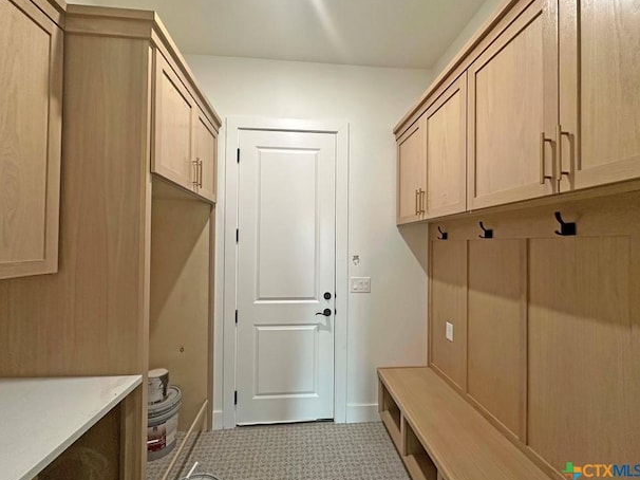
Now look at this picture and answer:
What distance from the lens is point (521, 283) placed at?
1511 mm

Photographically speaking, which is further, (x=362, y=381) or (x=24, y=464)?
(x=362, y=381)

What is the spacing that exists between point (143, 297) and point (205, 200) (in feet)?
3.40

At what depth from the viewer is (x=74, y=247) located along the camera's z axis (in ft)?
4.04

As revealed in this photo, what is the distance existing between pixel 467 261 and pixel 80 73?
2.22 metres

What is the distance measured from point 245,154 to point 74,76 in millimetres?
1272

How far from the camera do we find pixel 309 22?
2.05 meters

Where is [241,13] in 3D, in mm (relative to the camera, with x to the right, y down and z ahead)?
(-504, -1450, 1978)

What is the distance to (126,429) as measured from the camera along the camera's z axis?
123 cm

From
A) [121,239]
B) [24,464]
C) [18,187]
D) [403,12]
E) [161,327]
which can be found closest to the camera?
[24,464]

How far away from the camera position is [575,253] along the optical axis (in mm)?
1223

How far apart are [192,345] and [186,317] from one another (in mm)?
215

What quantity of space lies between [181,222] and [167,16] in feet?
4.49

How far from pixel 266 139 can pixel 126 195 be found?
1402mm

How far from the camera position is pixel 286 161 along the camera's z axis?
97.1 inches

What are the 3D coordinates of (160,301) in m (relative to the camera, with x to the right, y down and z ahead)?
(-1.19, 0.46, 2.29)

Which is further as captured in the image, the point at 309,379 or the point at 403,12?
the point at 309,379

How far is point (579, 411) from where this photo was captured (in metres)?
1.18

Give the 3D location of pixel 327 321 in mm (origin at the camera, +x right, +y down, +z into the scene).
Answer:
(64, 664, 2496)

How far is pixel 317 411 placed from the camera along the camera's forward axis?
2.47 meters

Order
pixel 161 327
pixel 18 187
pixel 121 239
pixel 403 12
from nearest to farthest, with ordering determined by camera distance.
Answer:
1. pixel 18 187
2. pixel 121 239
3. pixel 403 12
4. pixel 161 327

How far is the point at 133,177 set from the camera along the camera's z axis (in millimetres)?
1250

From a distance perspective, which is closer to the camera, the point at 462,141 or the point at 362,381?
the point at 462,141
